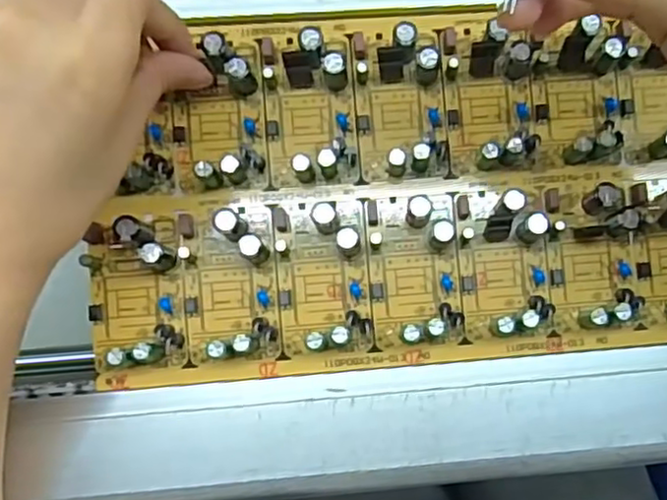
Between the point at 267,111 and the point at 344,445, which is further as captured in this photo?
the point at 267,111

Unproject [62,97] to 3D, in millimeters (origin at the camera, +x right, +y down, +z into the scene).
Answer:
(-77, -43, 209)

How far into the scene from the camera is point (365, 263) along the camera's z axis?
0.279 meters

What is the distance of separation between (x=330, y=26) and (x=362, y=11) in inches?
0.60

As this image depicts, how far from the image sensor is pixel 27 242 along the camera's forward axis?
22.8 centimetres

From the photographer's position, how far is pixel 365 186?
0.932 ft

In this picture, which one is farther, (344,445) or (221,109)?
(221,109)

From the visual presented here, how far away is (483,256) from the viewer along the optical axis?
27.7cm

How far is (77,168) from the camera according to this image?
0.224 meters

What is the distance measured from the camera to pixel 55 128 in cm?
21.1

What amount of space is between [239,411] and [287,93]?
134 millimetres

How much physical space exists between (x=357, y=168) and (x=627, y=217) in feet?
0.374

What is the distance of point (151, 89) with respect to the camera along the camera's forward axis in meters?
0.254

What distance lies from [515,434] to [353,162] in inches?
5.22

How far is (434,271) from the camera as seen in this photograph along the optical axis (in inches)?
10.91

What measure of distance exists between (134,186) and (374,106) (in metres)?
0.105

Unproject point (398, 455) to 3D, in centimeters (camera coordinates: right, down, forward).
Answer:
(2.6, 8.2, 25.7)

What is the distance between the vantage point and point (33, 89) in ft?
0.682

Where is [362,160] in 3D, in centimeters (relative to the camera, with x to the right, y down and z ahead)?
(1.3, -3.7, 28.6)

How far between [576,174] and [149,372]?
7.84 inches
